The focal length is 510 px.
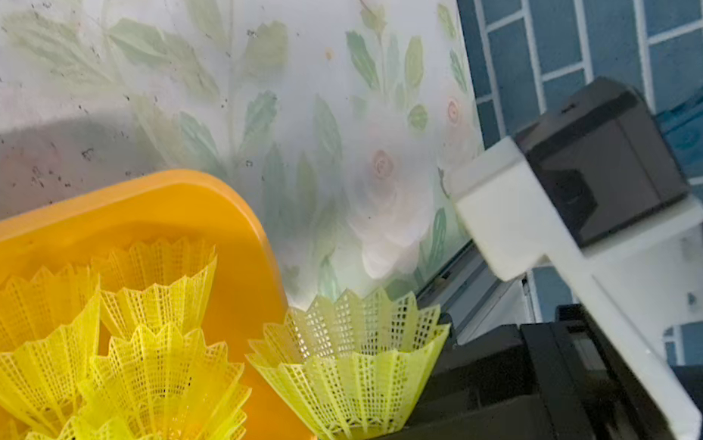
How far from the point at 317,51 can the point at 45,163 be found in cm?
23.5

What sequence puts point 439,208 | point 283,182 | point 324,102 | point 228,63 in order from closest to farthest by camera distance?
point 228,63 → point 283,182 → point 324,102 → point 439,208

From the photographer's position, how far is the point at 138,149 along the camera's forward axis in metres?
0.26

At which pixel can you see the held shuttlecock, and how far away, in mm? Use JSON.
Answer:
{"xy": [349, 363], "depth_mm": 190}

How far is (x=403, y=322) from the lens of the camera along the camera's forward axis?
0.667 ft

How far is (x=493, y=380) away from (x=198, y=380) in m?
0.12

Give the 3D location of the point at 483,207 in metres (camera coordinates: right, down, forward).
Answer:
(0.034, -0.001, 0.162)

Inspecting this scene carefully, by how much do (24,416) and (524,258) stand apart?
0.562ft

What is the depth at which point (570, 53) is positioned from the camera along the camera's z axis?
0.62 meters

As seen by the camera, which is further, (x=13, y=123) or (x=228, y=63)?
(x=228, y=63)

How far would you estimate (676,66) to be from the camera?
23.43 inches

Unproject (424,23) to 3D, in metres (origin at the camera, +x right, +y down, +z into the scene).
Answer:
(0.057, -0.165, 0.551)

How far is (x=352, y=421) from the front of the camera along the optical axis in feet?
0.65

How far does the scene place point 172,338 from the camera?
197 millimetres

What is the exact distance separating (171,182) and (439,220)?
1.231 feet

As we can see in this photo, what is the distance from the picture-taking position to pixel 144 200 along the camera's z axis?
18.9 centimetres

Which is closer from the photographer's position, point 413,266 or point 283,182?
point 283,182

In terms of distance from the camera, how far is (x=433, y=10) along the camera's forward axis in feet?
1.86
